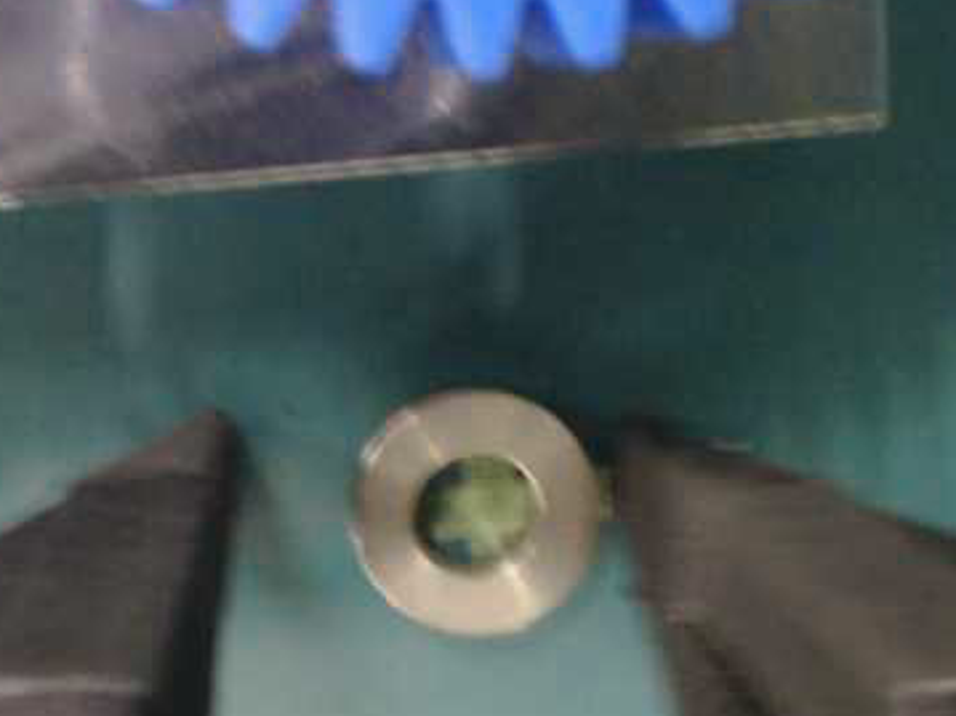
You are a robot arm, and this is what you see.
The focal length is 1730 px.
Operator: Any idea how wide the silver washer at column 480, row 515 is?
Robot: approx. 2.4 cm
